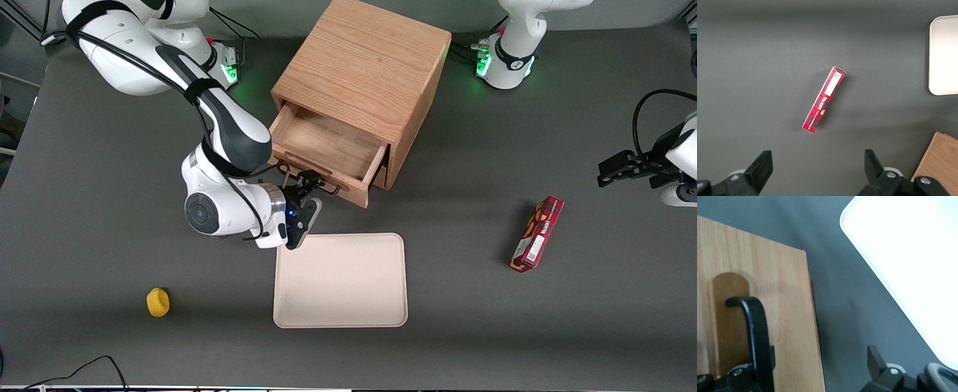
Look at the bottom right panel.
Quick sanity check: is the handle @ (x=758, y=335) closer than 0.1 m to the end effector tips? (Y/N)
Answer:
Y
